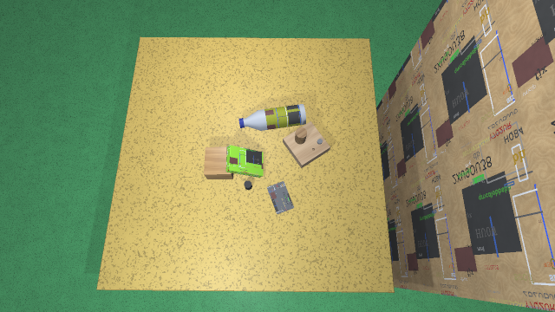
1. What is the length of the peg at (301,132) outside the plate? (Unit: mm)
50
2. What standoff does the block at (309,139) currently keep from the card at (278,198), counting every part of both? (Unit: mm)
67
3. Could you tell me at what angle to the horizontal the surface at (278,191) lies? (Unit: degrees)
0
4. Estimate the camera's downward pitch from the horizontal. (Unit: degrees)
71
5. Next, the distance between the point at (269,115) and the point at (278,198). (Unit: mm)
247
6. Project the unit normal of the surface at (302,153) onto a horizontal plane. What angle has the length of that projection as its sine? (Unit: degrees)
0
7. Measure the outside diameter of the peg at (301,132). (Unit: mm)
33
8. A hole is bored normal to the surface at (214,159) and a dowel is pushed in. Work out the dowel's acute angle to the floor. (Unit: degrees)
90
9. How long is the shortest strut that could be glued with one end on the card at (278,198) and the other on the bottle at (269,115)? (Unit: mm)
163
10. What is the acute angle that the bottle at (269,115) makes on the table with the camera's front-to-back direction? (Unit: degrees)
81
